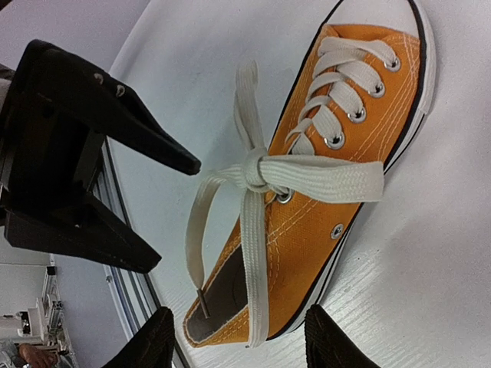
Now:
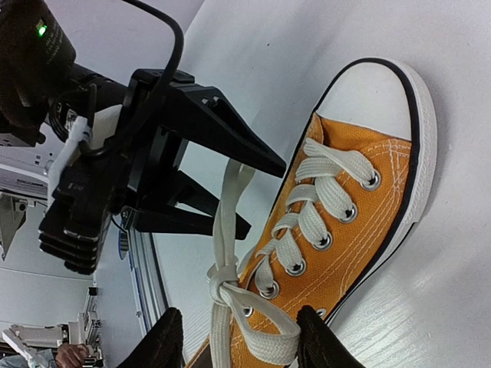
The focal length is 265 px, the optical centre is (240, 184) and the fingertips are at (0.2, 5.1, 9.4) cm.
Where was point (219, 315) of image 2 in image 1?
[252, 207]
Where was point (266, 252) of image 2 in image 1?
[301, 130]
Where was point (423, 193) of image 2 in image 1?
[431, 86]
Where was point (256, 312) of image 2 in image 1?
[297, 195]
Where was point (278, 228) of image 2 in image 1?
[307, 109]
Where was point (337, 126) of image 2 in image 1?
[352, 28]
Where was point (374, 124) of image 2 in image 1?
[388, 23]
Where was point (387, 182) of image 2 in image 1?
[406, 67]
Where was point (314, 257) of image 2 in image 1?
[352, 129]
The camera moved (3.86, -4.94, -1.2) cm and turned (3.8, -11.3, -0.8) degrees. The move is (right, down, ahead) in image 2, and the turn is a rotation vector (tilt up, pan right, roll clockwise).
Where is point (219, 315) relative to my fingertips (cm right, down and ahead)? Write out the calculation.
In image 1: (252, 207)
Lens distortion: too large to triangulate
Estimated depth ≈ 12.4 cm
Right of the camera ≈ -1.0 cm
Down from the camera ≈ 6.7 cm
From the fingertips = (right, down, depth) - fingertips = (-1.0, 6.7, 12.4) - (0.2, 5.1, 9.4) = (-1.2, 1.6, 3.0) cm
Is that point where the fingertips would close? no
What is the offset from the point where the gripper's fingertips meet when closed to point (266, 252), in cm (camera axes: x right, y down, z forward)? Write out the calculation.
In image 1: (301, 130)
Lens distortion: small
With the camera's turn undone = (301, 130) rotated by (-3.8, 11.3, 0.8) degrees = (359, 146)
Parallax in y = 146 - 252 = -106 px
Pixels from centre = 146 - 184 = -38 px
Depth = (focal length × move down - pixels from centre × move ahead) / parallax = (265 × (-4.94) - (-38) × (-1.2)) / (-106) = (-1309.1 - 45.6) / (-106) = -1354.7 / (-106) = 12.8 cm
Right of the camera = (x - centre x) × depth / focal length = (266 - 240) × 12.8 / 265 = 1.3 cm
Down from the camera = (y - centre y) × depth / focal length = (252 - 184) × 12.8 / 265 = 3.3 cm
From the fingertips = (right, down, depth) - fingertips = (1.3, 3.3, 12.8) - (0.2, 5.1, 9.4) = (1.1, -1.8, 3.4) cm
Is that point where the fingertips would close? no
